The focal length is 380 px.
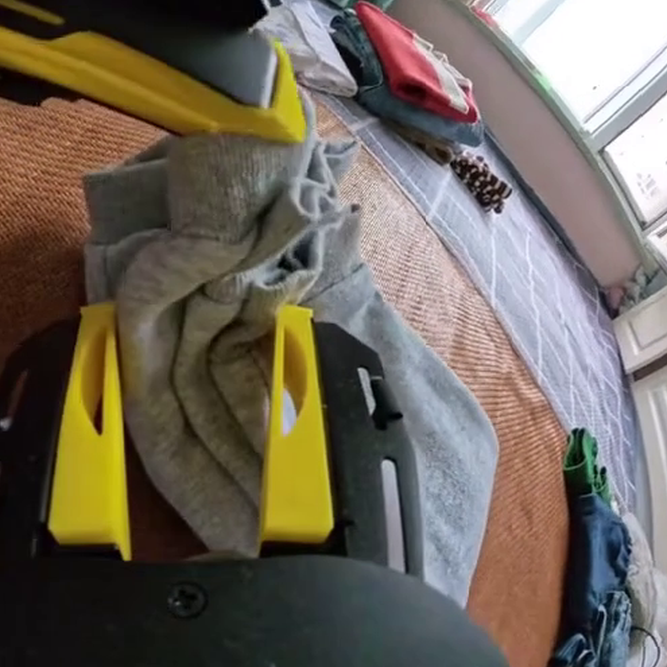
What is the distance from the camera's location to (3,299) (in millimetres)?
149

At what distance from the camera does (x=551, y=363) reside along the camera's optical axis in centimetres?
84.1

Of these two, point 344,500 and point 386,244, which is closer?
point 344,500

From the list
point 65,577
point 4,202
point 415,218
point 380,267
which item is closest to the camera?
point 65,577

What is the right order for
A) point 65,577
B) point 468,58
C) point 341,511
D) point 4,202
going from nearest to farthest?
1. point 65,577
2. point 341,511
3. point 4,202
4. point 468,58

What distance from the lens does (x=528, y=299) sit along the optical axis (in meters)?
0.92

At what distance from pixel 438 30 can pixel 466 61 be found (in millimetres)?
207

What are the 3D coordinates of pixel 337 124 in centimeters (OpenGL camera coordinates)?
(2.2, 31.6, -54.1)

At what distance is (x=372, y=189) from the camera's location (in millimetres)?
521

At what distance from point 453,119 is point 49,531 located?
2.913ft

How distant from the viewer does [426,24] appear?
1550 mm

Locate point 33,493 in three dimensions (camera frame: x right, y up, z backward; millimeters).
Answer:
(-53, -31, -52)

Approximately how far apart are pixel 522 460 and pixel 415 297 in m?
0.30

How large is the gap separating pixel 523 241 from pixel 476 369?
0.88m

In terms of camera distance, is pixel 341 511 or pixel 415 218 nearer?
pixel 341 511

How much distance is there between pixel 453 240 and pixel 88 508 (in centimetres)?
68.6

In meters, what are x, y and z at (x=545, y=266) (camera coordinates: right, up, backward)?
(0.774, 0.223, -1.297)

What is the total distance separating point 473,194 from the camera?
3.166ft

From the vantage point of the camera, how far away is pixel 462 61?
5.408 feet

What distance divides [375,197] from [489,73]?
70.25 inches

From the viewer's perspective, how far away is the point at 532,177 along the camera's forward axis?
1.96 metres

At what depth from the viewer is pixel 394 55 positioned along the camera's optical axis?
63.7 centimetres

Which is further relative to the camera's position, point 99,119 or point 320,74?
point 320,74
